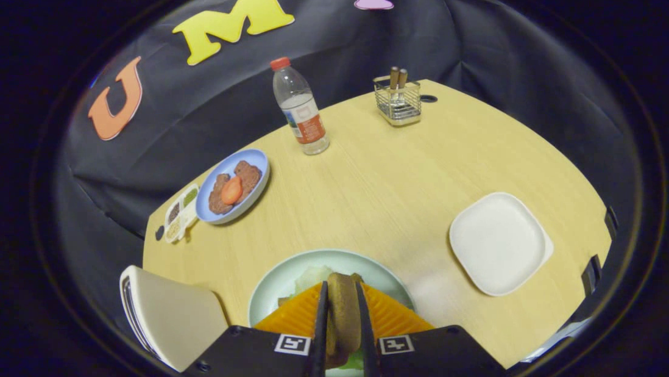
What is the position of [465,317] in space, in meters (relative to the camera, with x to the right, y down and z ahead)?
(0.144, 0.162, 0.131)

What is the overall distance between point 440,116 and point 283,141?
1.304 feet

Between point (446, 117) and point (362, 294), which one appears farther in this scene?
point (446, 117)

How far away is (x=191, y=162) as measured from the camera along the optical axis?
1.833ft

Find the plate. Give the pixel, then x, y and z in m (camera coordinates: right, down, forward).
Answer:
(273, 279), at (-0.081, 0.133, 0.220)

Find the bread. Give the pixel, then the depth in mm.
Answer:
(342, 319), 87 mm

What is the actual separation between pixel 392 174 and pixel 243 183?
0.290 meters

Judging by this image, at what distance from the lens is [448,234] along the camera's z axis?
216 mm

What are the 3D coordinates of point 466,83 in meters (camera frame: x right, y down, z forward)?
(0.625, -0.613, 0.650)

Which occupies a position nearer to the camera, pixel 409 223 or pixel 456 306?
pixel 456 306

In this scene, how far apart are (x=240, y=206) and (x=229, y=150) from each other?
0.402m

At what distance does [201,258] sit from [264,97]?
21.82 inches

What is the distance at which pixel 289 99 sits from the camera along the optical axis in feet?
0.969

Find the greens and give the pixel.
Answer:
[311, 277]

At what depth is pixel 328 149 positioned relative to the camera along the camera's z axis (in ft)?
1.335

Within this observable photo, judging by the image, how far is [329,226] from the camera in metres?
0.281

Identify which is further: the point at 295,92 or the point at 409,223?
the point at 295,92

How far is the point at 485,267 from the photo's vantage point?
0.161 meters

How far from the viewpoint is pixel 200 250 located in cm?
31.5

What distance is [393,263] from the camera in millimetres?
214
